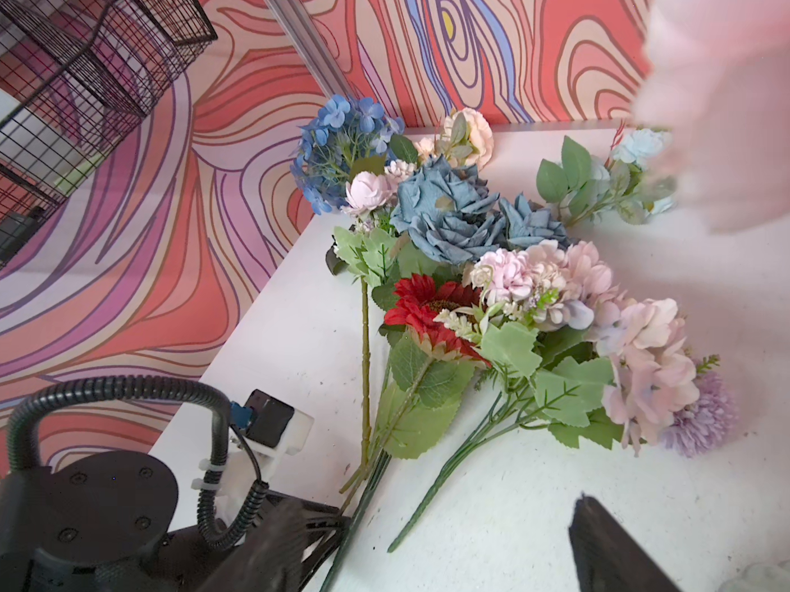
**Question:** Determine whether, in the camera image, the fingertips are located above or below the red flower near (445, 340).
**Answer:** In the camera image, the fingertips are below the red flower near (445, 340).

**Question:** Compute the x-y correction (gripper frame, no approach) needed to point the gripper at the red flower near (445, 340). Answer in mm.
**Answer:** Move the gripper 9 mm right and 53 mm down.

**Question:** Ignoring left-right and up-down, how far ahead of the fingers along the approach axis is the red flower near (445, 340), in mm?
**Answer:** I'd say 163 mm.

